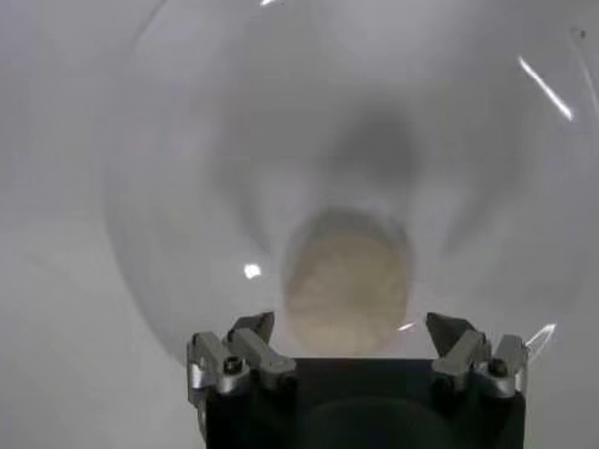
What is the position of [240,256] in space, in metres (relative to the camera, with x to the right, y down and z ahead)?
(-0.039, 0.022, 0.272)

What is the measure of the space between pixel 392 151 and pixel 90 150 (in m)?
0.201

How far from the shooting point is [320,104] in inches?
10.30

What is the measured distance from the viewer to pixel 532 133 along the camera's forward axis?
0.821 ft

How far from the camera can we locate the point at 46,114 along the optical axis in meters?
0.275

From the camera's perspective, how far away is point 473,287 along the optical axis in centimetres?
26.9

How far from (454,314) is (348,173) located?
0.123 metres

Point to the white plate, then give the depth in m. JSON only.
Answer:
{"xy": [183, 184], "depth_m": 0.266}

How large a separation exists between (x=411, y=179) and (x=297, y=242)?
0.290 ft

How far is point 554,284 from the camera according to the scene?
264 mm

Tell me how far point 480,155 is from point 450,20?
0.088 m

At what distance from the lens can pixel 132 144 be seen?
0.257 metres

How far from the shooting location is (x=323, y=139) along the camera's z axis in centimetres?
26.5

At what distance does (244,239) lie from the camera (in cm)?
27.1

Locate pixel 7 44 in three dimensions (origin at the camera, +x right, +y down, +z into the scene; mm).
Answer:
(-187, -116, 273)
